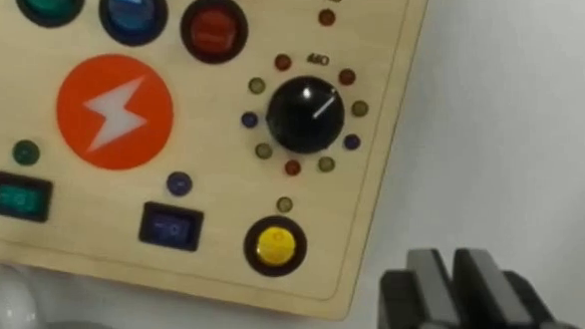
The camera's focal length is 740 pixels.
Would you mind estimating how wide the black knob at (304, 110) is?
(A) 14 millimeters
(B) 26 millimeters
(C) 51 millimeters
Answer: B
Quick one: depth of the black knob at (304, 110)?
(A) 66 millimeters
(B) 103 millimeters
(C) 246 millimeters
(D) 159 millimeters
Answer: C
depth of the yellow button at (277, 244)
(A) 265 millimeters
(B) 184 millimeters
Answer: A
